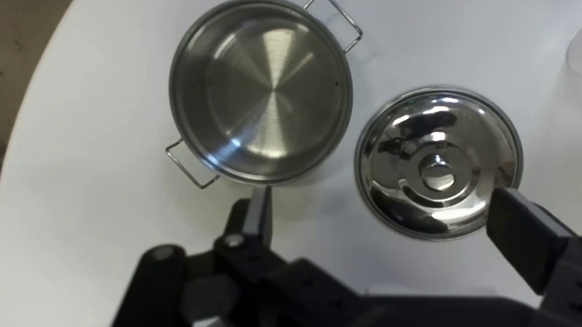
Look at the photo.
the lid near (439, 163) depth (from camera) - 23.0 cm.
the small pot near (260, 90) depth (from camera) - 24.6 cm.
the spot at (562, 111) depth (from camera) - 21.1 cm.
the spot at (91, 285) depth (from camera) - 32.6 cm.
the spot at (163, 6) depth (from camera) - 24.8 cm.
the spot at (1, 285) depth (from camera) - 34.5 cm.
